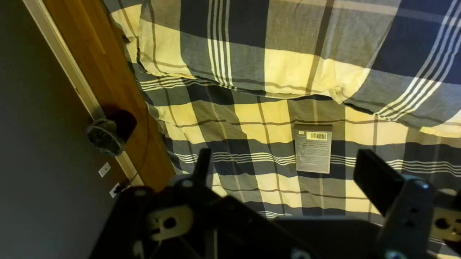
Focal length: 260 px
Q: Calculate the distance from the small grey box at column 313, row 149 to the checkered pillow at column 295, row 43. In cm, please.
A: 49.4 cm
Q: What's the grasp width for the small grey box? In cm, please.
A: 10.7 cm
